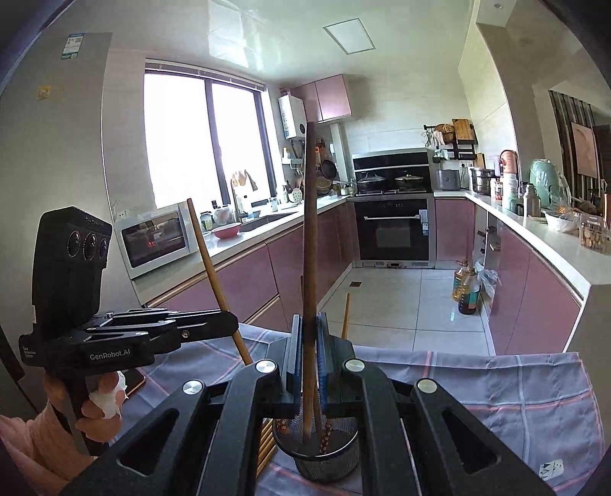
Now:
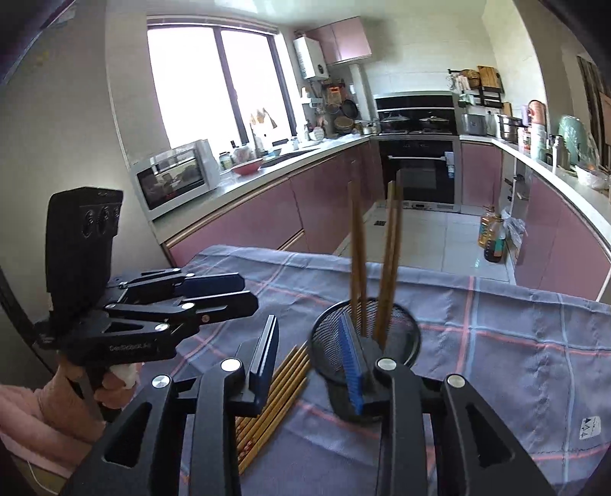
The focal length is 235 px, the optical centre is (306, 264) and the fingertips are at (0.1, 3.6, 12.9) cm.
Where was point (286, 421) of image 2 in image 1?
[260, 479]
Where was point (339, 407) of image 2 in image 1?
[302, 470]
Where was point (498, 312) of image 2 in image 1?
[453, 383]
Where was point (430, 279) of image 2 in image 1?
[389, 357]
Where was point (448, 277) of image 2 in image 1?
[406, 355]
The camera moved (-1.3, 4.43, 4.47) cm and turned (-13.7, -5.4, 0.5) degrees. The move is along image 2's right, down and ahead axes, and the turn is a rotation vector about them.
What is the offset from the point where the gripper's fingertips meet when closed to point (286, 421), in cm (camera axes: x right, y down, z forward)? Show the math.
Same point in image 1: (260, 479)
Lens distortion: too large to triangulate
Depth ≈ 20.1 cm
Right of the camera ≈ -2.0 cm
Down from the camera ≈ 16.1 cm
Offset = (right, down, depth) − fingertips = (-2.0, 16.1, 20.1) − (0.1, 3.6, 12.9) = (-2.1, 12.5, 7.2) cm
Would the fingertips close on that exact spot? no
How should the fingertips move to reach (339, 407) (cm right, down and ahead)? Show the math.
Same point in image 1: (302, 470)
Lens distortion: too large to triangulate
Depth ≈ 18.4 cm
Right of the camera ≈ 3.0 cm
Down from the camera ≈ 13.0 cm
Offset = (right, down, depth) − fingertips = (3.0, 13.0, 18.4) − (0.1, 3.6, 12.9) = (2.9, 9.4, 5.5) cm
Would the fingertips close on that exact spot? no
